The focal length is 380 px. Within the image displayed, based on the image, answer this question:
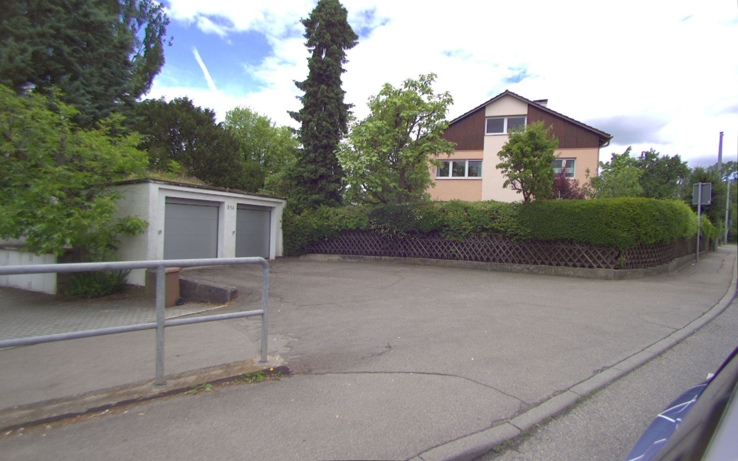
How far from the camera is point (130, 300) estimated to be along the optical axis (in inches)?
397

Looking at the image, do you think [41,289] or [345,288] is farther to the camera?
[41,289]

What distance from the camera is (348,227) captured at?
598 inches

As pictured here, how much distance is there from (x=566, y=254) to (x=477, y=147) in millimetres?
13305

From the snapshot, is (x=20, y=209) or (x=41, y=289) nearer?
(x=20, y=209)

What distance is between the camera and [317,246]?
1587 cm

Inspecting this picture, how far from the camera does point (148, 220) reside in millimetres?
10568

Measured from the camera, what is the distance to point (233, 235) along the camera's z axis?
13.7 meters

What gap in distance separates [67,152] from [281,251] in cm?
818

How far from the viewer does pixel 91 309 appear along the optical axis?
9.39 meters

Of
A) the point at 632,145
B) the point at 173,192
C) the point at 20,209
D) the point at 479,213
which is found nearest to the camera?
the point at 20,209

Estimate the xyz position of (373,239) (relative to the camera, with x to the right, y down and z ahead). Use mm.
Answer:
(363, 520, 14839)

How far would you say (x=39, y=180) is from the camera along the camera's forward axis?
28.8ft

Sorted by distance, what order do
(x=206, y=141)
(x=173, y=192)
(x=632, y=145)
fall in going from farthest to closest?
(x=206, y=141) → (x=632, y=145) → (x=173, y=192)

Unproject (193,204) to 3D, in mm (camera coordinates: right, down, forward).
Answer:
(-5523, -663, 12356)

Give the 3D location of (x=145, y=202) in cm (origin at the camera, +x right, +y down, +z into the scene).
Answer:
(-609, -64, 1061)

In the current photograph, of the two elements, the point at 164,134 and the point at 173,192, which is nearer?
the point at 173,192

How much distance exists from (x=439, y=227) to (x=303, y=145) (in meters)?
6.89

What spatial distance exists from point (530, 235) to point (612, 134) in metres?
13.6

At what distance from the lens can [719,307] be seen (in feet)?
24.0

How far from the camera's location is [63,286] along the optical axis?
1086 cm

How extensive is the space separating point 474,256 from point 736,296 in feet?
20.9

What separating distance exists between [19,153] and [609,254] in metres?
15.3
